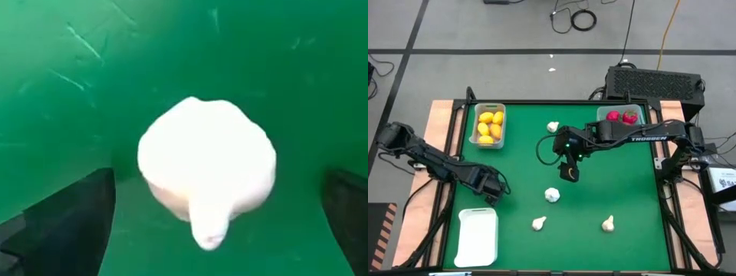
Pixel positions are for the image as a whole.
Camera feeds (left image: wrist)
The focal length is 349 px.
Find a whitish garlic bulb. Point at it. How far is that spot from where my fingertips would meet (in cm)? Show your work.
Where the fingertips would meet: at (215, 185), depth ≈ 11.0 cm
Whitish garlic bulb: at (207, 166), depth ≈ 8.5 cm
Ahead = object depth - fingertip depth = 8.5 - 11.0 = -2.5 cm
Right of the fingertips ≈ -0.4 cm
Down from the fingertips ≈ -0.9 cm
Straight-line distance = √(ahead² + right² + down²) = √((-2.5)² + (-0.4)² + (-0.9)²) = 2.7 cm
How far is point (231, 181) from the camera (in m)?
0.08
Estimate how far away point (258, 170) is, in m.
0.09
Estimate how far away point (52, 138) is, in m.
0.11
